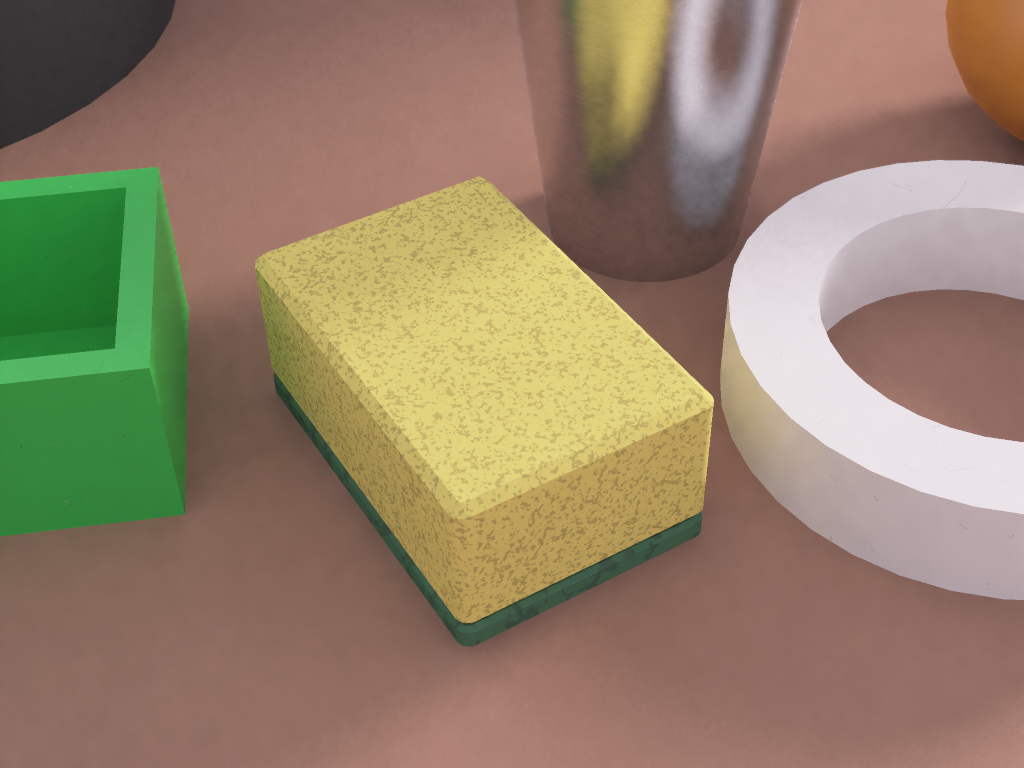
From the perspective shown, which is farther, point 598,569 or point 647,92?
point 647,92

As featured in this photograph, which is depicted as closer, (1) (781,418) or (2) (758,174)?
(1) (781,418)

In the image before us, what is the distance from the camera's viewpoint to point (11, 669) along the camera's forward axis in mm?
283

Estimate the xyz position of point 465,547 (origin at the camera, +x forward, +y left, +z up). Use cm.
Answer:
(26.5, 0.8, -2.9)

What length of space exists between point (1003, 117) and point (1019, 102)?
0.011 meters

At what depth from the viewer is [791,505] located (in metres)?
0.307

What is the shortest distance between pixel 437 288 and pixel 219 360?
6.9 cm

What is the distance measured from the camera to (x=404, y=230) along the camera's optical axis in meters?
0.317

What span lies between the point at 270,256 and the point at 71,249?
0.054 m

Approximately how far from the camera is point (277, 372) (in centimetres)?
32.9

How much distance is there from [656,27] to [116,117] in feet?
0.594

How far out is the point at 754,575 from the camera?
0.296 metres

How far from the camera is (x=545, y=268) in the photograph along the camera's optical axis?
0.307 m

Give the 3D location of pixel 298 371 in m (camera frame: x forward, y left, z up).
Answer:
(0.313, 0.044, 0.003)

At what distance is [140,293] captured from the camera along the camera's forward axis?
300 mm

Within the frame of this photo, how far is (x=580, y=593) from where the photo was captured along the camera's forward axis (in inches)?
11.51

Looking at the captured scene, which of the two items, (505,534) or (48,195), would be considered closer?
(505,534)
